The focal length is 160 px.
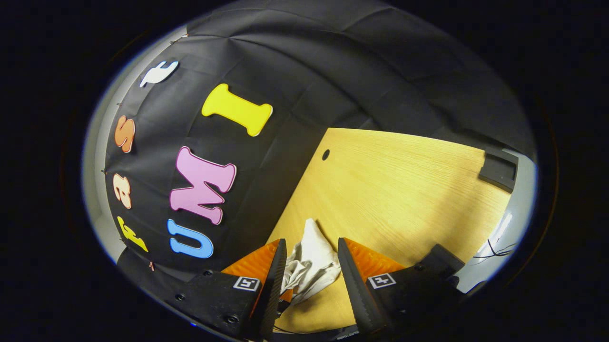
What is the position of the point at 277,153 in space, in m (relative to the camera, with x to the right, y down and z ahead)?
(-0.141, -0.123, 0.758)

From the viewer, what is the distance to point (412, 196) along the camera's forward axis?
0.239m

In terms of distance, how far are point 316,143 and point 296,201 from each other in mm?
374

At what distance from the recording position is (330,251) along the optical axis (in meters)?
0.340

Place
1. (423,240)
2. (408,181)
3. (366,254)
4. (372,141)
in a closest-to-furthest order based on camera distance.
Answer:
1. (366,254)
2. (423,240)
3. (408,181)
4. (372,141)

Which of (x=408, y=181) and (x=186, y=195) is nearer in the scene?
(x=408, y=181)

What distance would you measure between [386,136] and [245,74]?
2.281ft

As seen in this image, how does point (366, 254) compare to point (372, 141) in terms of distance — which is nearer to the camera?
point (366, 254)

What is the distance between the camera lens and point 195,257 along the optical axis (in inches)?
27.09

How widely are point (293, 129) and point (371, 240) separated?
0.671 m

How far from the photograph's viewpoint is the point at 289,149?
77.8 cm

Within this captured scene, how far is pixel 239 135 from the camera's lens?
0.655 metres

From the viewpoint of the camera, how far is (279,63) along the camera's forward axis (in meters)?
0.556

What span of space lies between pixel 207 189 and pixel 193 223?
267 millimetres

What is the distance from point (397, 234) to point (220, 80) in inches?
35.83

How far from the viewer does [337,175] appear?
0.531 metres

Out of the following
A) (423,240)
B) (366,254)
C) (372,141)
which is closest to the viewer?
(366,254)

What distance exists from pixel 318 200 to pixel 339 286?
0.368 m

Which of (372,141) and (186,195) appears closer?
(372,141)

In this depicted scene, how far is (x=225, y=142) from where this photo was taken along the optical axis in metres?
0.638

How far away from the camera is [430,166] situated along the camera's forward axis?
0.221m

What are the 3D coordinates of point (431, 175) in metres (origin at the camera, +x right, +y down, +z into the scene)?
(0.236, 0.001, 0.214)

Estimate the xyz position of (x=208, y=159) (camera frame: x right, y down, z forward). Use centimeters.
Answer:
(-46.2, -8.3, 62.2)
